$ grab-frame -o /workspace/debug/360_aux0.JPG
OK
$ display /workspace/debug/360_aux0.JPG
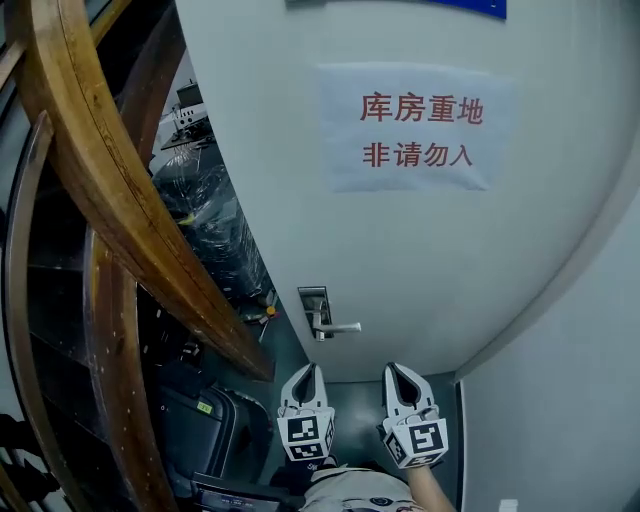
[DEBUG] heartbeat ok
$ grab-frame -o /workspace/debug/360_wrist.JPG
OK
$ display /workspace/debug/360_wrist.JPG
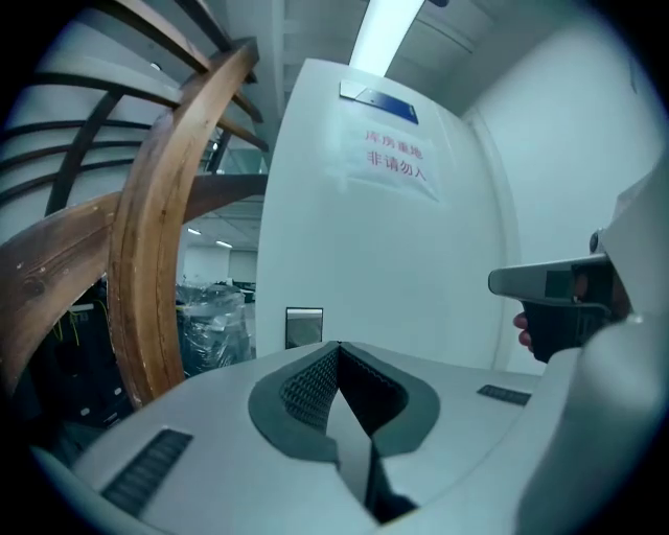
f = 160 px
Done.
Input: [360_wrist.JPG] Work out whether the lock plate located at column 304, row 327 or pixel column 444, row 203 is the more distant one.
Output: My answer is pixel column 444, row 203.
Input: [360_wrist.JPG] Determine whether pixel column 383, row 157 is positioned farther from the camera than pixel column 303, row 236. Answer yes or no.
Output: Yes.
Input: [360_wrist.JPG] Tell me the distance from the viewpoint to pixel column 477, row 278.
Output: Maybe 16.2 in.
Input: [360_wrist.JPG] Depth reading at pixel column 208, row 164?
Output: I'd estimate 69.9 in.
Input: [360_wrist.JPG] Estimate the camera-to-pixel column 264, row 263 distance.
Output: The depth is 10.1 in.
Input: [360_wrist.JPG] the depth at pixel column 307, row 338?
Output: Pixel column 307, row 338 sits about 10.4 in away.
